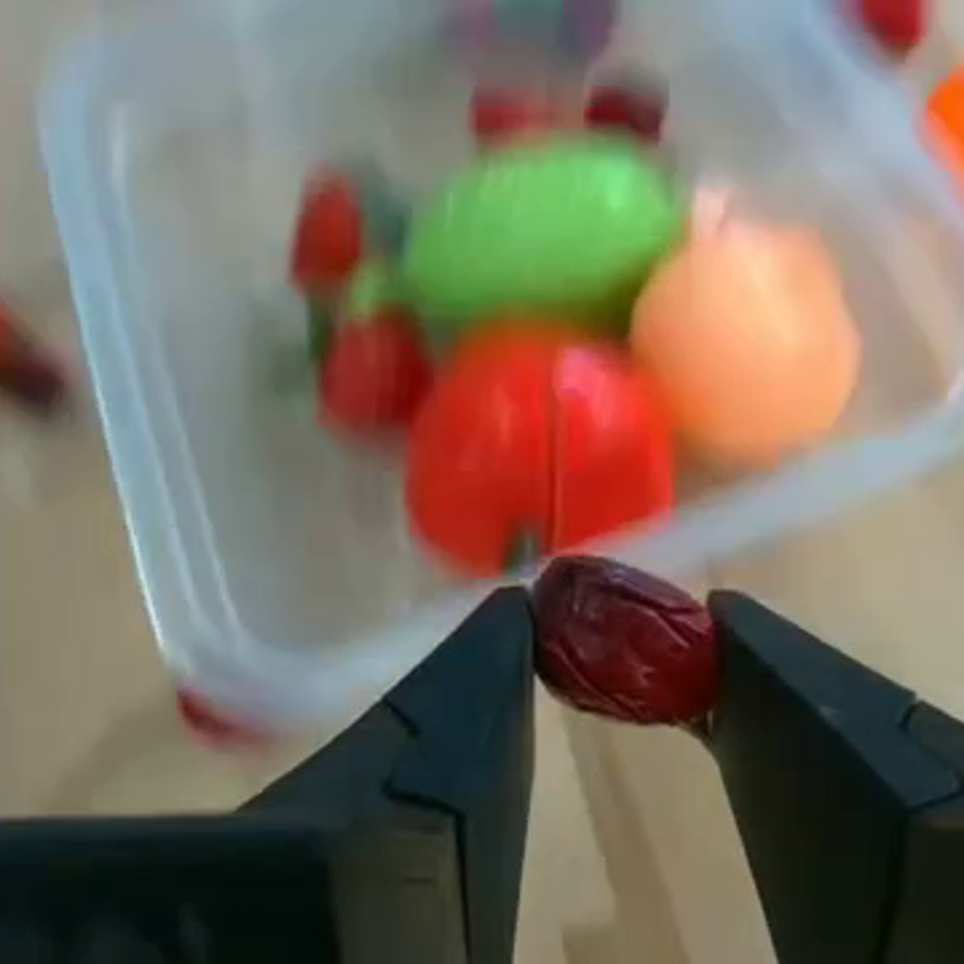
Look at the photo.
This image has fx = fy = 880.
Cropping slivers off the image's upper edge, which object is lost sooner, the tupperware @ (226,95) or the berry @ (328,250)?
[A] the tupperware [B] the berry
A
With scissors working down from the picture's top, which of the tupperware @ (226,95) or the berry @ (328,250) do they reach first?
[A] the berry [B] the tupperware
B
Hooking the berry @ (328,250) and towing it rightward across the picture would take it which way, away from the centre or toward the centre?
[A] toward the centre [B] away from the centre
A
